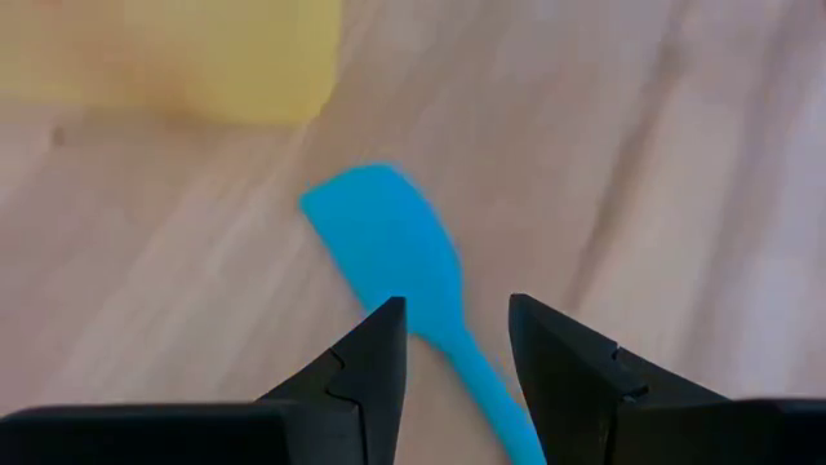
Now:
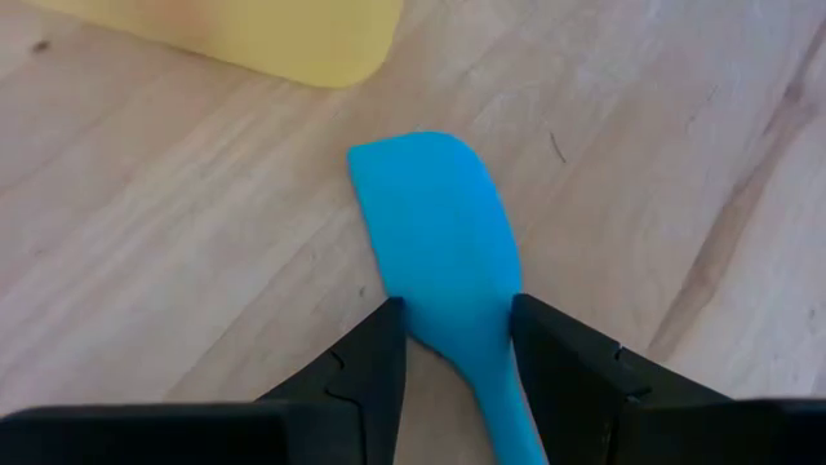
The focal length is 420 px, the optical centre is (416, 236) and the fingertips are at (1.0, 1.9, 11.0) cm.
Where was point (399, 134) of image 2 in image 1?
[344, 171]
